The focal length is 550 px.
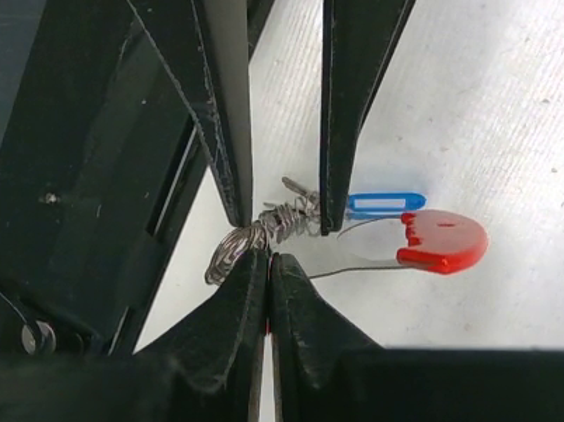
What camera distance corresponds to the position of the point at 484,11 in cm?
31.5

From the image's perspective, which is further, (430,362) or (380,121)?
(380,121)

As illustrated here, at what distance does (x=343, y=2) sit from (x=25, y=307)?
0.381 meters

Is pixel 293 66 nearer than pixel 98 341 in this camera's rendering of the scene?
Yes

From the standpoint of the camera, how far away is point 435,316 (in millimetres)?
342

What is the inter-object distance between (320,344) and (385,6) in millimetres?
71

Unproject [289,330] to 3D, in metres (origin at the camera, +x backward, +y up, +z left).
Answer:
(-0.093, -0.020, -0.001)

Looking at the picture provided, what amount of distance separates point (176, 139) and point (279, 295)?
0.278m

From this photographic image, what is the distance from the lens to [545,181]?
317 millimetres

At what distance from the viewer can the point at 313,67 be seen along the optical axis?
1.134 feet

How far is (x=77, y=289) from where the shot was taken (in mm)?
408

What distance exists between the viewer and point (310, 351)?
82mm

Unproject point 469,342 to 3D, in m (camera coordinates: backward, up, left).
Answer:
(-0.338, -0.080, -0.114)

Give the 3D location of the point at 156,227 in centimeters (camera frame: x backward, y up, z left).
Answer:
(-38.9, -1.2, 8.8)

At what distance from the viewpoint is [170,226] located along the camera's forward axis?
1.268 ft

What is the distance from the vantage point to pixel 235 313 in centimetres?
10.0

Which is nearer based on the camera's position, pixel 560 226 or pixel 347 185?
pixel 347 185

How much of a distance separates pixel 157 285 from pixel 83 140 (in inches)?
4.57

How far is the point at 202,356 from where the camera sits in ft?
0.263

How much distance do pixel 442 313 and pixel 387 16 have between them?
260 millimetres

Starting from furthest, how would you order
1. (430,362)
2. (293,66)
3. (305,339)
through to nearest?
(293,66)
(305,339)
(430,362)

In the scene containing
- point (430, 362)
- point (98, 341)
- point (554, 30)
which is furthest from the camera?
point (98, 341)
